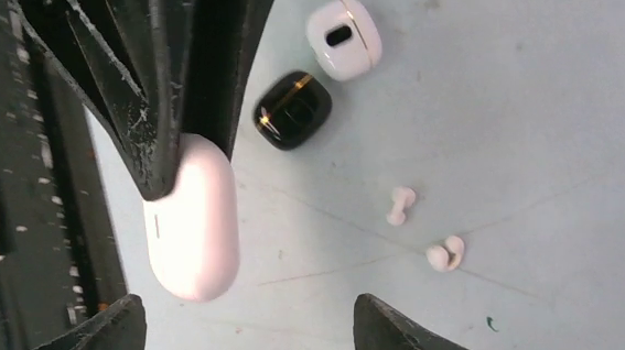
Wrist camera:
**the charging case located at <192, 221> broader than 6 centimetres
Return JSON.**
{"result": false}

**What is the length of the charging case located at <192, 221> at its widest or tallest, whichever is longer? (Unit: centimetres) Return JSON.**
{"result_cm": 6}

**The white earbud located at <402, 194> or the charging case located at <192, 221>, farther from camera? Return JSON.**
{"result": "white earbud"}

**I'm wondering how far the white earbud located at <402, 194> is from the charging case located at <192, 221>. (Unit: centimetres) Return JSON.**
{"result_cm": 20}

